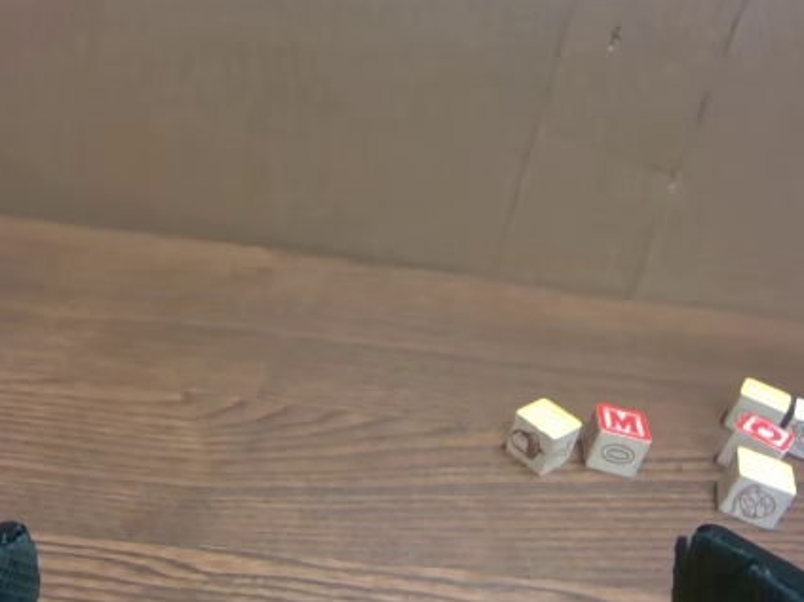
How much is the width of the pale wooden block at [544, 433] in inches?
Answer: 1.4 in
